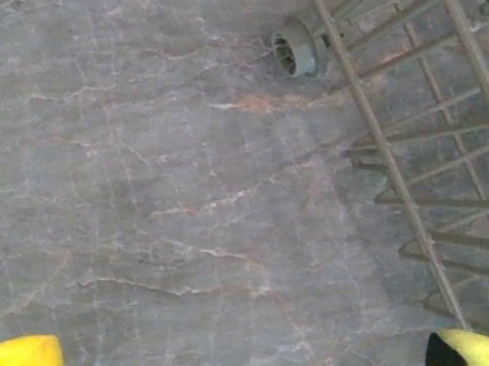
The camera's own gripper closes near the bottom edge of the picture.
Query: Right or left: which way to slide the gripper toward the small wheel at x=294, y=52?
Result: Right
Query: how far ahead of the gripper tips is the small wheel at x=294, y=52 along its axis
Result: 0.216 metres
